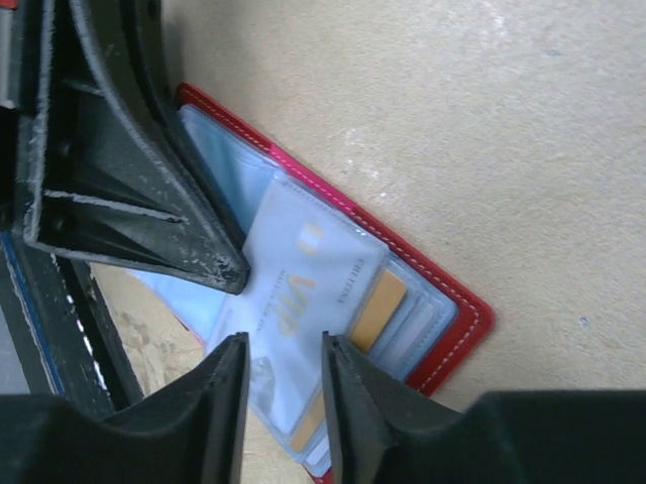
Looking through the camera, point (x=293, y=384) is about 16.9 centimeters away.
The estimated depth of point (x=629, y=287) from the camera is 11.6 centimeters.
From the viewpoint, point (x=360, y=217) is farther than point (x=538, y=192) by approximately 3.0 centimeters.
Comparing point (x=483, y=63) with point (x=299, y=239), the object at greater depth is point (x=299, y=239).
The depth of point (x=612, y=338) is 11.9 centimeters.
